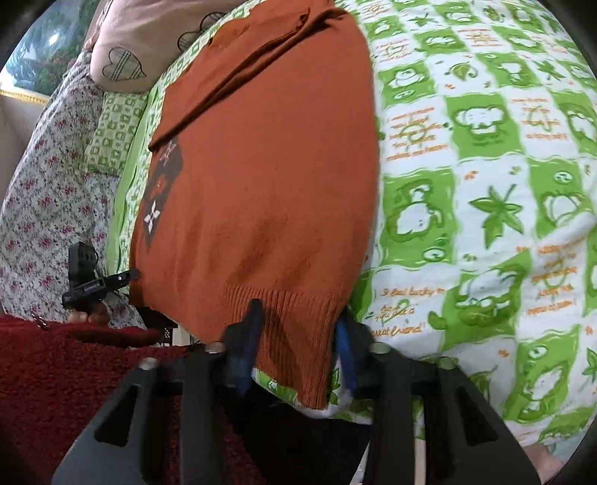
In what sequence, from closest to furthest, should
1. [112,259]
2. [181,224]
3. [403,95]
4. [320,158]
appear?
[403,95], [320,158], [181,224], [112,259]

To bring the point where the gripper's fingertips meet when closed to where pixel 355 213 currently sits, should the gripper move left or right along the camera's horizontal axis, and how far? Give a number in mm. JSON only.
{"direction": "right", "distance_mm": 26}

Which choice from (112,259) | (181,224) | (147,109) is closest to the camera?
(181,224)

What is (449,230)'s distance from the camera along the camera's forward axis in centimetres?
7.7

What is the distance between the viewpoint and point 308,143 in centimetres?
12.8

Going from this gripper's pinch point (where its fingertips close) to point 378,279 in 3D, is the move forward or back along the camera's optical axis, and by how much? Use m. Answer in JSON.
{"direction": "back", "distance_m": 0.034}

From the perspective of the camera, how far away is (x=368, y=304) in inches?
3.83

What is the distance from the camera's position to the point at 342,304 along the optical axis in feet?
0.33

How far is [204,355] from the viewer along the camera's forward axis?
0.237 feet

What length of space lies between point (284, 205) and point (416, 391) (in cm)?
11.4

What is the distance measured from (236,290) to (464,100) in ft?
0.54

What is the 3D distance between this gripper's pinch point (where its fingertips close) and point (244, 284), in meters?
0.04

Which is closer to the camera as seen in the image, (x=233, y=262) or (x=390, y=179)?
(x=390, y=179)

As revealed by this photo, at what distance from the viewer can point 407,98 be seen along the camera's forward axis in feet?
0.29

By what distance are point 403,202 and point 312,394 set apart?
0.10m

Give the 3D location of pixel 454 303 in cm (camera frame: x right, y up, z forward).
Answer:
(5.9, -2.1, 7.0)

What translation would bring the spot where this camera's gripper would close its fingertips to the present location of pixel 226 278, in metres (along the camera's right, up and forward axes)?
(-0.049, 0.016, 0.021)

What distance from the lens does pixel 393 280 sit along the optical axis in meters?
0.09

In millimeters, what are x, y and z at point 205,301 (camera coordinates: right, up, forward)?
(-70, -41, 163)

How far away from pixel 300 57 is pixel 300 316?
0.631ft

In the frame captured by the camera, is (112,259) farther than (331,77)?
Yes

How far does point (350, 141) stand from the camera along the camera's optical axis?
11.2 cm

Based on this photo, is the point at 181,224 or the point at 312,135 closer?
the point at 312,135

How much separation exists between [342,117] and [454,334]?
0.12m

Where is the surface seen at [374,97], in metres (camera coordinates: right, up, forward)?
(0.042, 0.082, 0.102)

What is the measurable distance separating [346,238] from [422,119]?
6.8 cm

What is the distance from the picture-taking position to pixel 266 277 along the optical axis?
0.13 m
